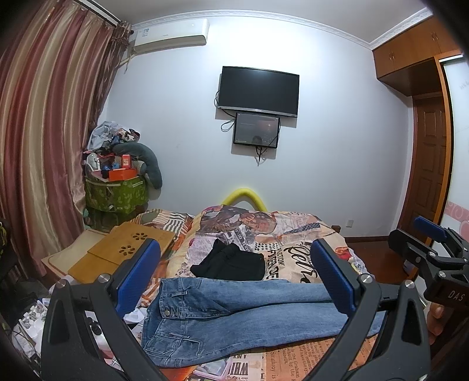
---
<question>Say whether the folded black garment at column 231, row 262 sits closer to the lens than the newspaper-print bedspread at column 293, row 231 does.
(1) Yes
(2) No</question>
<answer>1</answer>
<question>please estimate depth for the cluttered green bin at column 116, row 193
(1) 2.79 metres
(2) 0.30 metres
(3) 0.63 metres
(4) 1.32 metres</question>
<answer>4</answer>
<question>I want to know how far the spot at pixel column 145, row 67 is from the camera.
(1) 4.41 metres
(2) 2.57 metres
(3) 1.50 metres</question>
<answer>3</answer>
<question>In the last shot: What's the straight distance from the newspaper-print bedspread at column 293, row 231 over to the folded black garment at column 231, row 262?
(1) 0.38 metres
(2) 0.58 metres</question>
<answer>1</answer>
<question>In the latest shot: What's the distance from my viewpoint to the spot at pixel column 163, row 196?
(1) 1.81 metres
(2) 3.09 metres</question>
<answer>1</answer>
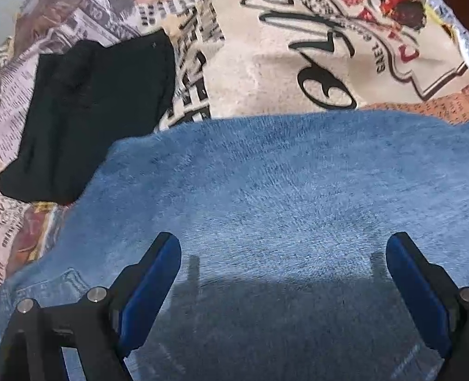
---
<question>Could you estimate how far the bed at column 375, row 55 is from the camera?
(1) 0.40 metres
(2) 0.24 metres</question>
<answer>2</answer>
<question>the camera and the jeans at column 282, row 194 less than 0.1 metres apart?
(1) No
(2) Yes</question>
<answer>1</answer>
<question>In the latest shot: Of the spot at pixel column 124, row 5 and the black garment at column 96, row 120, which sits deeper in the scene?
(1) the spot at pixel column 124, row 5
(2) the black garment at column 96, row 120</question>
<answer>1</answer>
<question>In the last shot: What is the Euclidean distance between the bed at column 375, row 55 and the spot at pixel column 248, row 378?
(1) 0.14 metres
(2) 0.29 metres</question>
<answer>2</answer>
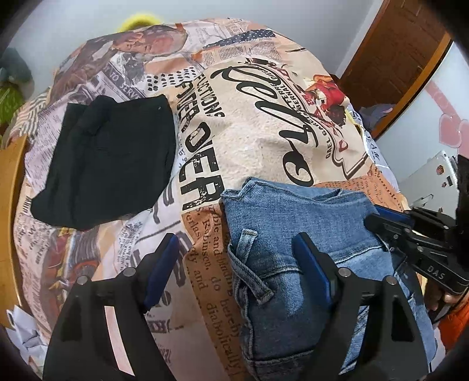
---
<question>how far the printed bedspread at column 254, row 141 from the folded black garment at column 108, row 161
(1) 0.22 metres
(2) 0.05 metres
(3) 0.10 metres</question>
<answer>1</answer>
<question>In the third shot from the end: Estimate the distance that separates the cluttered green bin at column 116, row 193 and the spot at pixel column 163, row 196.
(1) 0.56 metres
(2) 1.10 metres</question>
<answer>1</answer>
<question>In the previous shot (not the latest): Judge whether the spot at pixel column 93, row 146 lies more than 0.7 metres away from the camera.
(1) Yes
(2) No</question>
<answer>2</answer>
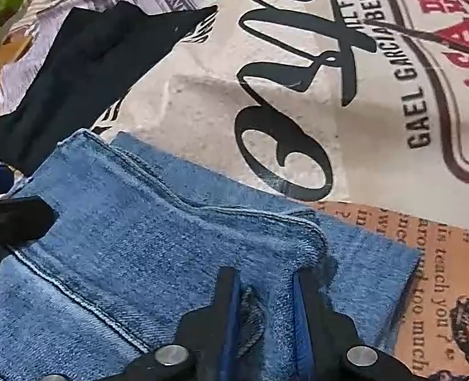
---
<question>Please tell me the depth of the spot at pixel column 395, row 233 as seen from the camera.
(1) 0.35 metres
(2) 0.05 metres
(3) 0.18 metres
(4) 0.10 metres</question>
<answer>3</answer>
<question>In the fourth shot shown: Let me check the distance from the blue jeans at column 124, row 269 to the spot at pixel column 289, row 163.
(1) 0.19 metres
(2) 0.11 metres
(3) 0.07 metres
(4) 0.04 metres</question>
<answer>2</answer>
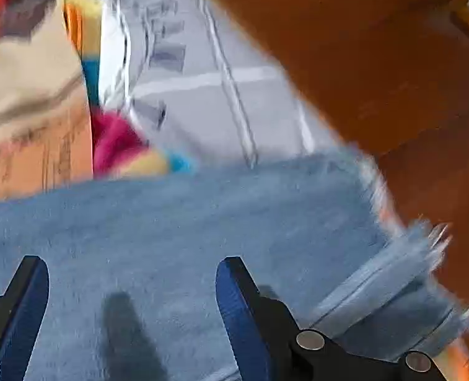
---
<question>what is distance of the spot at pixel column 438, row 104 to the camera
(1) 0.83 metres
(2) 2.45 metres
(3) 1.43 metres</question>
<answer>1</answer>
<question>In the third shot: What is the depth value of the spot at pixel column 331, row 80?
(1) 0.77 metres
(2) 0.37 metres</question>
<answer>2</answer>
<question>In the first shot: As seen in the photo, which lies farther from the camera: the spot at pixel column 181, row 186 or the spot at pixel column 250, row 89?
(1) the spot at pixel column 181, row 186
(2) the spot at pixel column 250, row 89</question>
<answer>1</answer>
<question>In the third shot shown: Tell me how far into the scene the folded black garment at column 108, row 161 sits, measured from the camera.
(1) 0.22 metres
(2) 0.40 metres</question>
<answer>1</answer>
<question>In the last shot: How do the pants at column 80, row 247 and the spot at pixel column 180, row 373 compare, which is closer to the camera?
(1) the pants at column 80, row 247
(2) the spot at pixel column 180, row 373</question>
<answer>2</answer>
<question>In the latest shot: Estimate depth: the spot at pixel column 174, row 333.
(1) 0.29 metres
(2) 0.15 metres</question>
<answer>2</answer>
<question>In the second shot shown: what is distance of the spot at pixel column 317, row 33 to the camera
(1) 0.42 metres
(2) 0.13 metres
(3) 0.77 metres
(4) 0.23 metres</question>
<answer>4</answer>
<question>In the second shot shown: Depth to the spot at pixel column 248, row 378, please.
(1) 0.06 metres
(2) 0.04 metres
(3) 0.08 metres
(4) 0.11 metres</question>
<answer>4</answer>
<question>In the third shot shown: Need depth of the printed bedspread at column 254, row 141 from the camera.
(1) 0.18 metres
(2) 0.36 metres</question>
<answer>1</answer>
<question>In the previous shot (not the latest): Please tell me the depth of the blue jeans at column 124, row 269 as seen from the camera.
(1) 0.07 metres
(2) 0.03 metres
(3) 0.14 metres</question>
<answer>3</answer>
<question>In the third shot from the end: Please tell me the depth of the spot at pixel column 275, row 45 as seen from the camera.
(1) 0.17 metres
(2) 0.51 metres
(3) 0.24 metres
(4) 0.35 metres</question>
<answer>4</answer>
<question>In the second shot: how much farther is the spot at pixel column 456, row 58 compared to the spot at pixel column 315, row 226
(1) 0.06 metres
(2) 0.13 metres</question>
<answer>2</answer>
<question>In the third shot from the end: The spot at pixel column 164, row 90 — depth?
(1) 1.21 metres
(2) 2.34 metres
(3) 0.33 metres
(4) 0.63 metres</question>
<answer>3</answer>
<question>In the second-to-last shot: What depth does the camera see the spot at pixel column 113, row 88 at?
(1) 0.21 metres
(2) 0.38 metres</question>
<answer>2</answer>
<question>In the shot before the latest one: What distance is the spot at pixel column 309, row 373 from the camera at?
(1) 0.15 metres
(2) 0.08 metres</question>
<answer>2</answer>
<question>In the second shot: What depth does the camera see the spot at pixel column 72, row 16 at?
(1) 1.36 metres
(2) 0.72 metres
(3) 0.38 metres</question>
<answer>3</answer>
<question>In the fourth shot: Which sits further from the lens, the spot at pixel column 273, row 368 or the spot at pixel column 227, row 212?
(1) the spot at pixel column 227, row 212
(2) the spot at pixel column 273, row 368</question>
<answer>1</answer>
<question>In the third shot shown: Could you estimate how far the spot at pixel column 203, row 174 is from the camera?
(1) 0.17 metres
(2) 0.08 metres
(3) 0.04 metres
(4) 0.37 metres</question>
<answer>1</answer>
